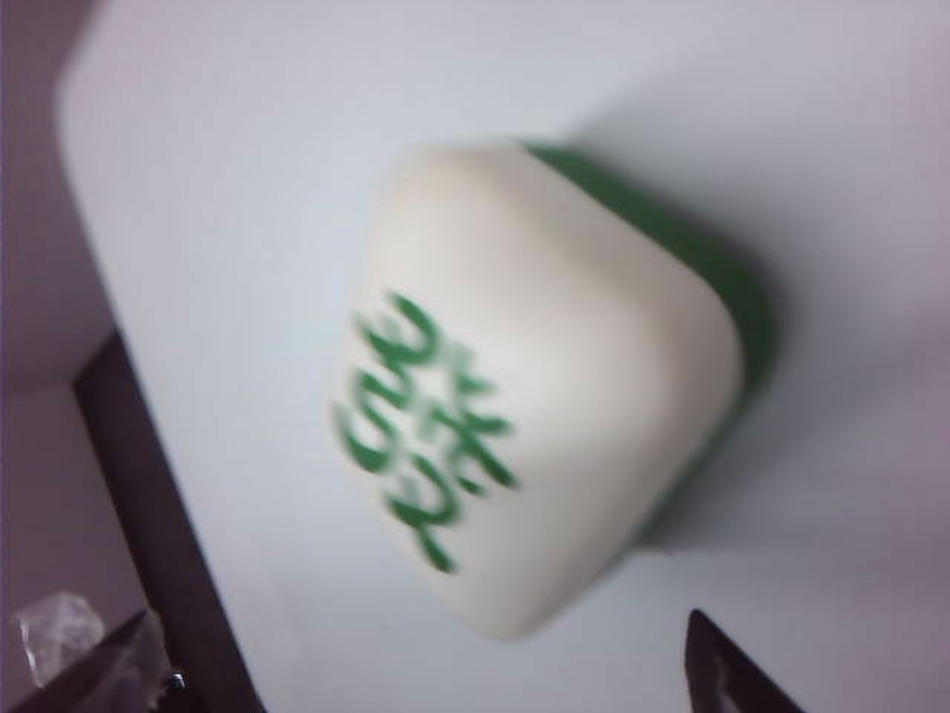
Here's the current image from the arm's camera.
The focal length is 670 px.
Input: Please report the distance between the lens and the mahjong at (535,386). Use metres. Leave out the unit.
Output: 0.119
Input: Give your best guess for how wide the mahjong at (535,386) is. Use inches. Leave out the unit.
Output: 3.2
